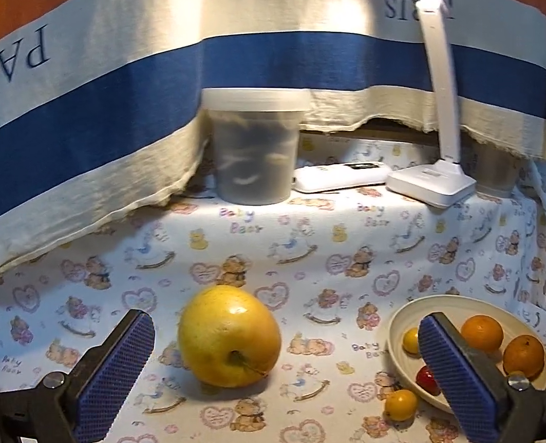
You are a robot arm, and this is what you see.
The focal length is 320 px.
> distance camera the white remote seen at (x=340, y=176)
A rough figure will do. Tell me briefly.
Roughly 34 cm from the viewpoint.
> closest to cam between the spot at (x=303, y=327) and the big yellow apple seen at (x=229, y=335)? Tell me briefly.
The big yellow apple seen at (x=229, y=335) is closer.
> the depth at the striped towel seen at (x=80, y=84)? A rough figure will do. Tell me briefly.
The striped towel seen at (x=80, y=84) sits about 18 cm away.
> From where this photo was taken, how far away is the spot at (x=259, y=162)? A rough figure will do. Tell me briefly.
Approximately 28 cm.
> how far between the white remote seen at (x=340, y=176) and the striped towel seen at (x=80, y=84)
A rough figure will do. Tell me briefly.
My estimate is 27 cm.
